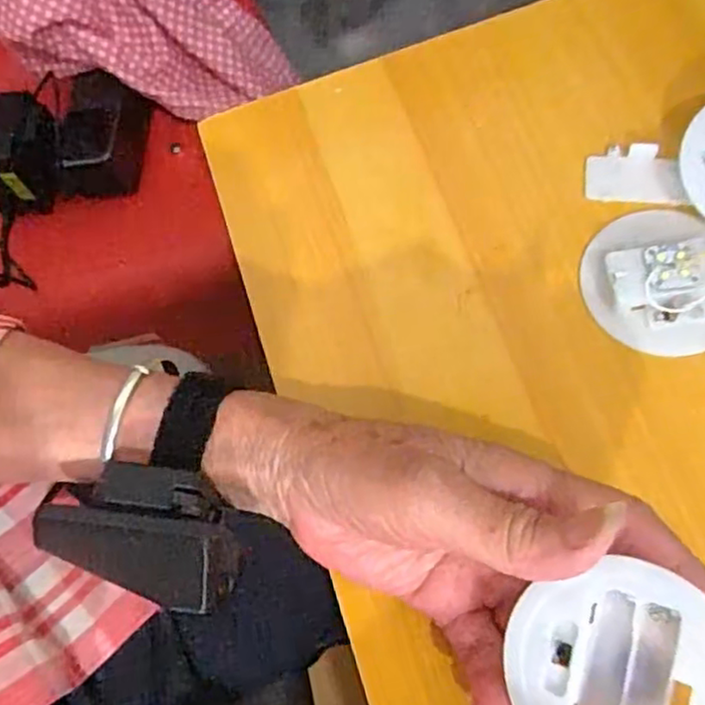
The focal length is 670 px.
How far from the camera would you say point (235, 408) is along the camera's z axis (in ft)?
0.811

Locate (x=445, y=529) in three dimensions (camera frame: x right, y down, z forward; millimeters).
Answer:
(28, 53, 201)

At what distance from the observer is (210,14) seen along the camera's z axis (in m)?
0.559

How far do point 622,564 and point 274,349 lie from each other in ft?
0.564

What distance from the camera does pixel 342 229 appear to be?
1.044ft

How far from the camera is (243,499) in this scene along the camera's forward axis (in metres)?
0.254

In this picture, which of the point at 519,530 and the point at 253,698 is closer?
the point at 519,530

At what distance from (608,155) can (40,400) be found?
0.267 metres

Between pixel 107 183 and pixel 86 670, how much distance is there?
1.417ft

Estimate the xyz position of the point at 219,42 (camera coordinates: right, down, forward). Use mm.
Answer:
(-114, -265, 572)

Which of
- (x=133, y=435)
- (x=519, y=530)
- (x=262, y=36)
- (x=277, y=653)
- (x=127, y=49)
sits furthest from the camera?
(x=262, y=36)

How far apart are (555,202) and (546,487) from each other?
0.149 metres

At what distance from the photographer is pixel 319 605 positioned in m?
0.358

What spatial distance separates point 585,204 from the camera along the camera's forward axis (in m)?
0.304

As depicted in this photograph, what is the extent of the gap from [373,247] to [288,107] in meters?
0.098

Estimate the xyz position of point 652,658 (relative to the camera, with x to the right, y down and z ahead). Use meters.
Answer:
(0.088, 0.089, 0.196)

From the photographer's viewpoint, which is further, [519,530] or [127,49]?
[127,49]

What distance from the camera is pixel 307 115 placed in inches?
13.54

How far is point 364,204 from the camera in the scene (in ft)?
1.050

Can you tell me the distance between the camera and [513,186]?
0.313 metres

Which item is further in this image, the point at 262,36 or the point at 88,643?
the point at 262,36

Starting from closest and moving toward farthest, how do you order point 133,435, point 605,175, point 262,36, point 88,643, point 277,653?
point 133,435 < point 88,643 < point 605,175 < point 277,653 < point 262,36

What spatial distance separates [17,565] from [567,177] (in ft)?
0.966
